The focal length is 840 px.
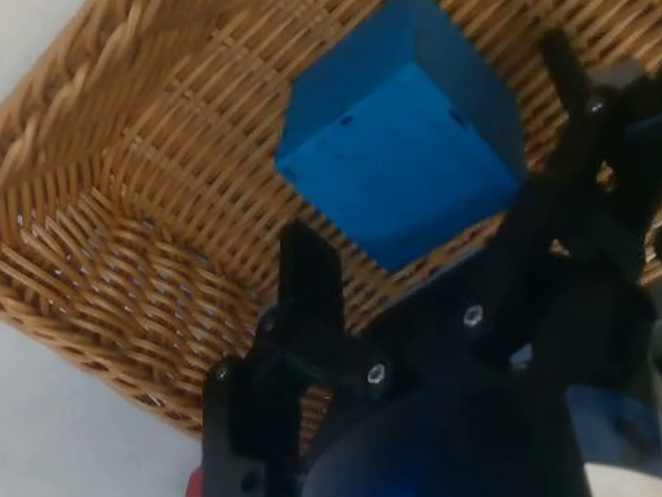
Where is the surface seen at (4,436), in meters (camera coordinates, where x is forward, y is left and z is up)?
(0.425, 0.164, -0.095)

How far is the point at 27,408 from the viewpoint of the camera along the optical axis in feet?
1.34

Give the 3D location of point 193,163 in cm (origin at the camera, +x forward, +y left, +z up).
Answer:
(29.4, 4.8, 3.0)

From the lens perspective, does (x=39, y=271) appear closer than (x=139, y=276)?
Yes

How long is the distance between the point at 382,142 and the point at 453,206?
0.091 ft

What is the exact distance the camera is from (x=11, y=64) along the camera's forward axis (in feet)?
0.95

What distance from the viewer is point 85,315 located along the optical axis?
0.29 meters

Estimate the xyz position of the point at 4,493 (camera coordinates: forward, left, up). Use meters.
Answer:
(0.457, 0.176, -0.132)

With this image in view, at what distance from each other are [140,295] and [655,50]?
18.9 cm

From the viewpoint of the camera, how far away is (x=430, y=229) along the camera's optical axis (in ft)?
0.77

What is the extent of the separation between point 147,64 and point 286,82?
1.82 inches

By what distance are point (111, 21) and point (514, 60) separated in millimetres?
119

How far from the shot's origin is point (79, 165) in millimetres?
294

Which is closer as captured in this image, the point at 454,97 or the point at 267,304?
the point at 454,97

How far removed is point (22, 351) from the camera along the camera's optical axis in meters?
0.38

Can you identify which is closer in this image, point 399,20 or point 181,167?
point 399,20

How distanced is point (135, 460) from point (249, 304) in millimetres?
147

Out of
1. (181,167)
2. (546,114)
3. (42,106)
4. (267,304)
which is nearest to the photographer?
(42,106)

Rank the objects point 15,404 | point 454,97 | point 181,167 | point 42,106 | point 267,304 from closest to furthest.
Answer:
point 454,97, point 42,106, point 181,167, point 267,304, point 15,404

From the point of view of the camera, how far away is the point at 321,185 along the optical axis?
0.749ft

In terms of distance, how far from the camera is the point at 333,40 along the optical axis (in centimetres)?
26.1

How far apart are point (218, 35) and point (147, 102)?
0.04m

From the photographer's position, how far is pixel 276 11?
0.849 ft
